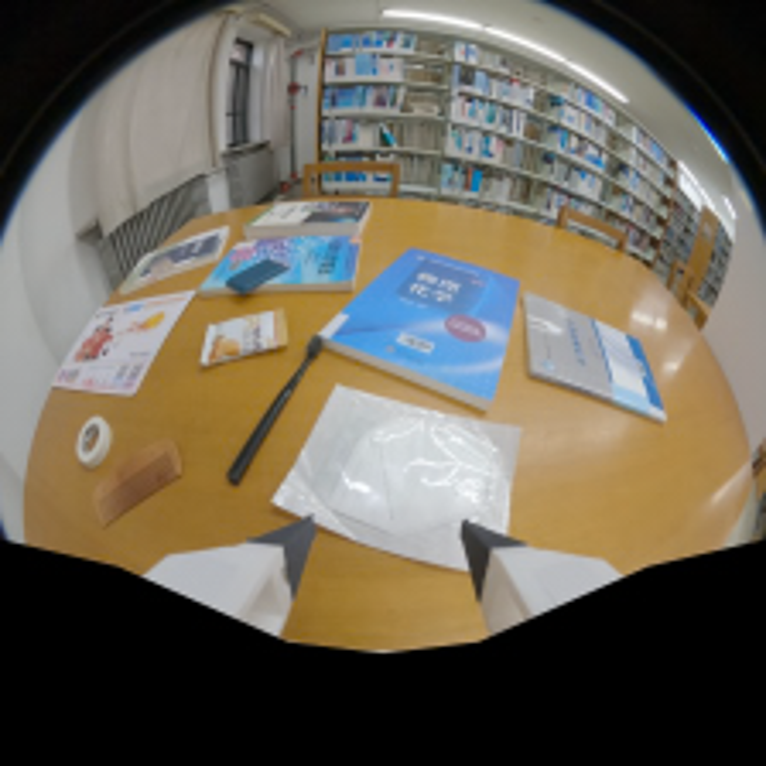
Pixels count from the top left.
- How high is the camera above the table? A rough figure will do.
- 23 cm
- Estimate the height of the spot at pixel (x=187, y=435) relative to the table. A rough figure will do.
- 0 cm
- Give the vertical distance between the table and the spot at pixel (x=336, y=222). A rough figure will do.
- 3 cm
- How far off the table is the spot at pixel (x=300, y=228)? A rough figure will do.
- 2 cm
